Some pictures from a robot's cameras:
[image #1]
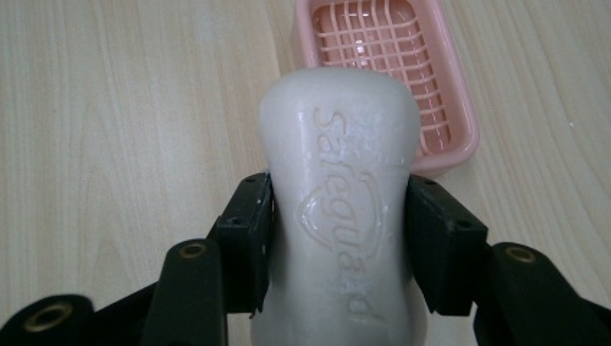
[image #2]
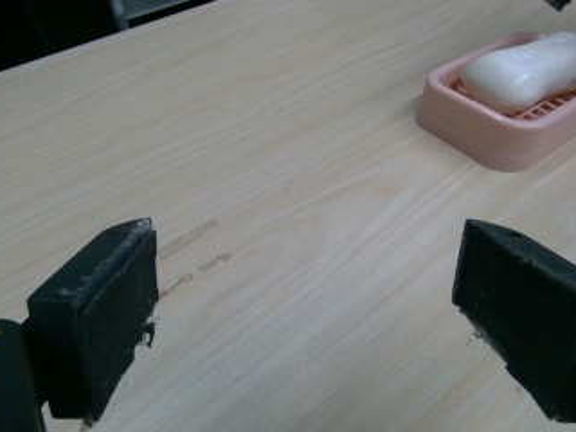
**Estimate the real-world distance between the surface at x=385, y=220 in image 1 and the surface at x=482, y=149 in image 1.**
around 163mm

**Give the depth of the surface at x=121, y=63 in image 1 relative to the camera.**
around 197mm

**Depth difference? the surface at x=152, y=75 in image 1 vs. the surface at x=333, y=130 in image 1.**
around 124mm

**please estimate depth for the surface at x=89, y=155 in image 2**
around 285mm

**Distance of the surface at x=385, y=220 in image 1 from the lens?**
around 70mm

